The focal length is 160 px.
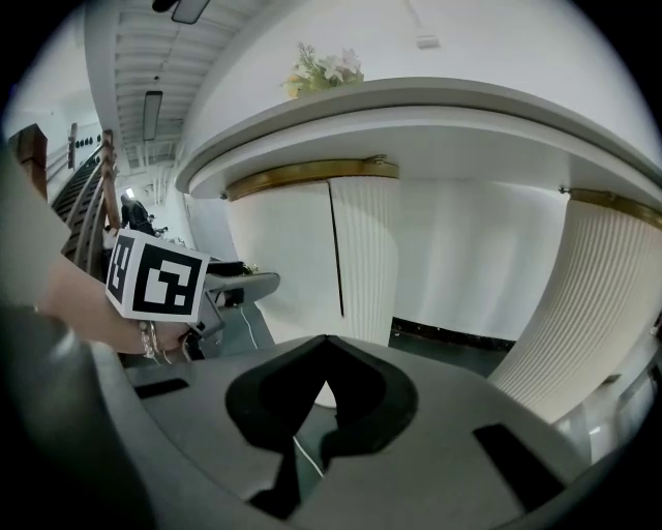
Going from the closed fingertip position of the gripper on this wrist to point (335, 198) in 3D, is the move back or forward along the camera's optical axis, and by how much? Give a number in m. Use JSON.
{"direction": "forward", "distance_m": 0.089}

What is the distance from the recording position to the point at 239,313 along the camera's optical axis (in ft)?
3.306

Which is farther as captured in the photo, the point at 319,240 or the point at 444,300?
the point at 444,300

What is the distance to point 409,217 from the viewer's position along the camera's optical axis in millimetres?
560

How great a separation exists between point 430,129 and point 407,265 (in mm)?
619

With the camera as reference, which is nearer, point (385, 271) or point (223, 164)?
point (223, 164)

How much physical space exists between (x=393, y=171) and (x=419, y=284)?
550 mm

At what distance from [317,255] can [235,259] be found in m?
1.755

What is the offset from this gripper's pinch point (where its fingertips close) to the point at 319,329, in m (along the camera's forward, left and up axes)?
(0.176, 0.014, -0.077)

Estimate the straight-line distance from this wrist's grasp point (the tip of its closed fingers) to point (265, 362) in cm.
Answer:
4.6

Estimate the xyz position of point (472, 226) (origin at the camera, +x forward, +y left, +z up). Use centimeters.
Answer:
(43.9, -50.7, 12.4)

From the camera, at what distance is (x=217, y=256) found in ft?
6.480

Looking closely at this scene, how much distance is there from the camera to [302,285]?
0.806 ft

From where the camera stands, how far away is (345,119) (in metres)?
0.092

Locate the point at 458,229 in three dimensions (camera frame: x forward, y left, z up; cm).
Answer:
(47.1, -46.9, 11.6)

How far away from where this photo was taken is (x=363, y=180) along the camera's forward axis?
19.9 cm

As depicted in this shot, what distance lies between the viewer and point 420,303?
65.7 centimetres

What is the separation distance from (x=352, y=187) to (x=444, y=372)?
209 millimetres

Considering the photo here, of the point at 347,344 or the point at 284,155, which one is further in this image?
the point at 284,155

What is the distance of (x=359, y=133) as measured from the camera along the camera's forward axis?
99 millimetres

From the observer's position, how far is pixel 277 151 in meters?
0.120

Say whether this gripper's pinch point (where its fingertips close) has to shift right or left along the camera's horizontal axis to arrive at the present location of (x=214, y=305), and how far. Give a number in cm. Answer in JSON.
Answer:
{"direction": "left", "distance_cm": 11.4}

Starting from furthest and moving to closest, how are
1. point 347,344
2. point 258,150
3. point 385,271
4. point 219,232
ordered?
point 219,232 > point 385,271 > point 258,150 > point 347,344

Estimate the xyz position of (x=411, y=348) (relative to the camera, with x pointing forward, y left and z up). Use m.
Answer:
(0.663, -0.399, -0.430)

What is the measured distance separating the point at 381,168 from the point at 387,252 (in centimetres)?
14.3

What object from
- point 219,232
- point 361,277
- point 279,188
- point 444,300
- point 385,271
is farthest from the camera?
point 219,232

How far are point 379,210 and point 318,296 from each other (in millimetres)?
169
